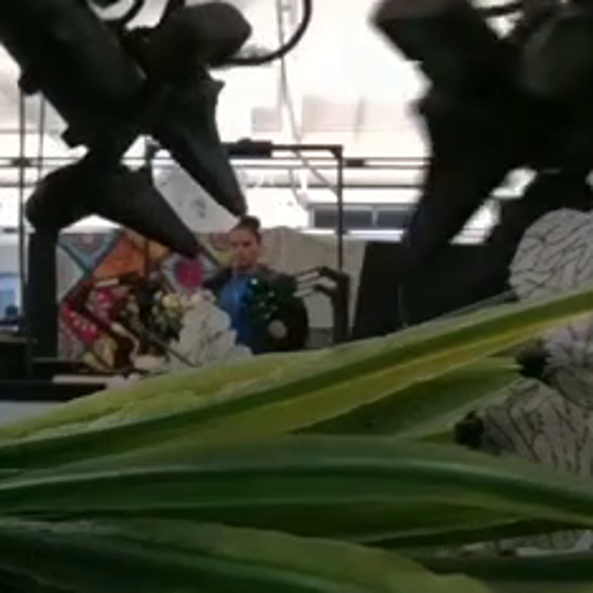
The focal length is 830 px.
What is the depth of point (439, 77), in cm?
41.1
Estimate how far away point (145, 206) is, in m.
0.51
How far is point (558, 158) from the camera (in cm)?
38.7
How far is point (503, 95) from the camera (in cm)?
32.9
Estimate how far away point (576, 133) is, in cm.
36.9
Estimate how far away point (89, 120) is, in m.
0.47
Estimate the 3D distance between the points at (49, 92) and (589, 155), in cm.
30.2
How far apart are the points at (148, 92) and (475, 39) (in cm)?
23.1
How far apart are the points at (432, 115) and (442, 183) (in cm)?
3.4
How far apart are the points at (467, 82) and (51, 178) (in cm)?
28.2
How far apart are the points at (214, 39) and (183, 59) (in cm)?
1.9
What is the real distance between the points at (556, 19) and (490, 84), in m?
0.06
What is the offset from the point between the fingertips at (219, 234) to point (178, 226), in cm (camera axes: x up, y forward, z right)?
0.6, 1.6, -2.7
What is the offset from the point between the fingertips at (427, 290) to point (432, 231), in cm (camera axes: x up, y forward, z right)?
2.4, -2.0, -0.1
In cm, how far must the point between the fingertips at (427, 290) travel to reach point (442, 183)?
4.7
